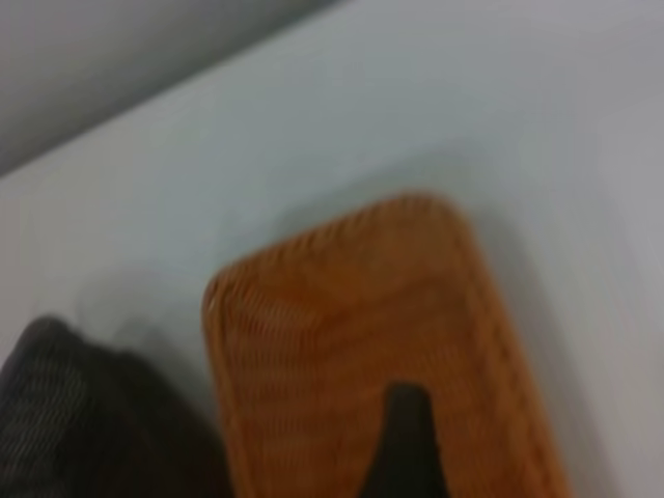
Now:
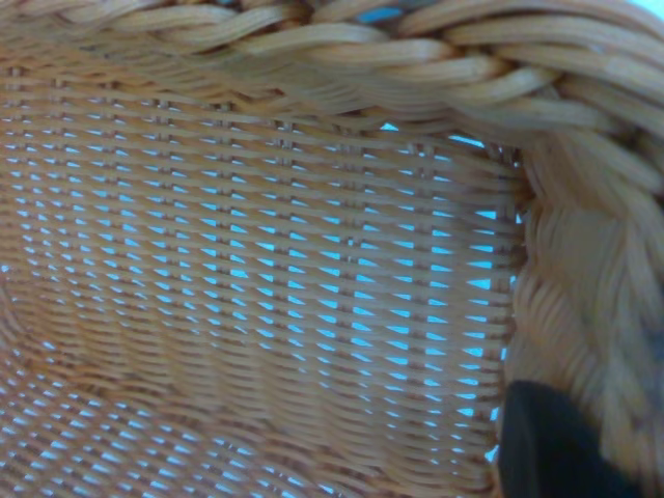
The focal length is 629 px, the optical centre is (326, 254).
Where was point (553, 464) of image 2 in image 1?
on the gripper
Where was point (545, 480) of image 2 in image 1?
on the gripper
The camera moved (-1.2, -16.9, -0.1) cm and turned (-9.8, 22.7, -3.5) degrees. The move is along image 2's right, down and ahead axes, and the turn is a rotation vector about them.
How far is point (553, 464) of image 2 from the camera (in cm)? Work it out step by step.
Same point in image 1: it moves with the camera, so can't triangulate
Depth ≈ 9.3 cm
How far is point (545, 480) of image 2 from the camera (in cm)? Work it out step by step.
Same point in image 1: it moves with the camera, so can't triangulate
Depth ≈ 8.9 cm
